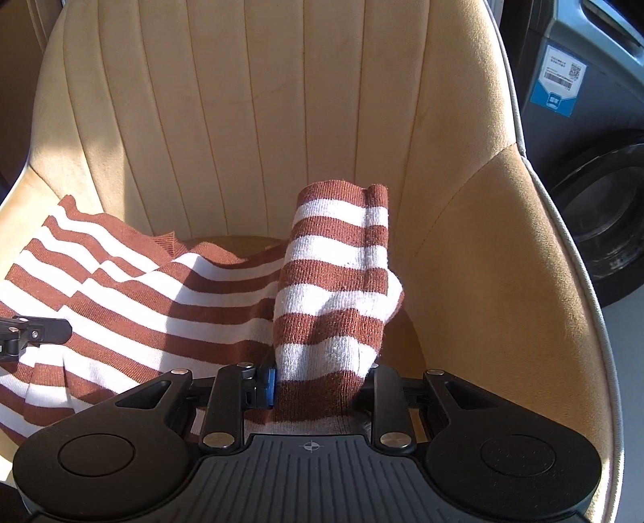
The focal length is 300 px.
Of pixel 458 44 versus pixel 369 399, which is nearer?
pixel 369 399

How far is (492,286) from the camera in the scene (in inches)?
6.10

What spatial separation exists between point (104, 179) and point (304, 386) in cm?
29.5

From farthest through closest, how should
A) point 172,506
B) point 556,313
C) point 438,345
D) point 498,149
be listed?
point 438,345, point 498,149, point 556,313, point 172,506

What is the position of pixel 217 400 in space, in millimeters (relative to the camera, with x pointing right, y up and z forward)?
(-24, -32, 73)

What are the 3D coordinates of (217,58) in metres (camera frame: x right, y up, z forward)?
(-0.070, 0.173, 0.181)

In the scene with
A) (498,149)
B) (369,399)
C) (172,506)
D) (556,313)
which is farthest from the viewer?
(498,149)

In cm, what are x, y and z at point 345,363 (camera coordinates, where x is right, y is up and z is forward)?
(1.2, -2.7, 9.5)

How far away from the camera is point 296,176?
0.829ft

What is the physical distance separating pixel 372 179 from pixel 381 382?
18.2 cm

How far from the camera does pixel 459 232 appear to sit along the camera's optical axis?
7.23 inches

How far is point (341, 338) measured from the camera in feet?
0.33

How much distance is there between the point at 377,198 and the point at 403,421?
10.4 centimetres

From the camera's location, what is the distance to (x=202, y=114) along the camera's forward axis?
0.22 meters

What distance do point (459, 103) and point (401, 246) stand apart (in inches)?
5.21

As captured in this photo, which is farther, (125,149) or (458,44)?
(125,149)

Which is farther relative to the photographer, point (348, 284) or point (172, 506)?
point (348, 284)

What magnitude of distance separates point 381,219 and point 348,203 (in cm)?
1.7

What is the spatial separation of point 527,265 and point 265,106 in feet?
0.70

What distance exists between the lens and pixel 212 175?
0.882ft

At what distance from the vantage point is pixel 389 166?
21.1 centimetres

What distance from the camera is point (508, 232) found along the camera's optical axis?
0.467ft

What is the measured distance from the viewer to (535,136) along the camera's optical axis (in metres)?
0.23
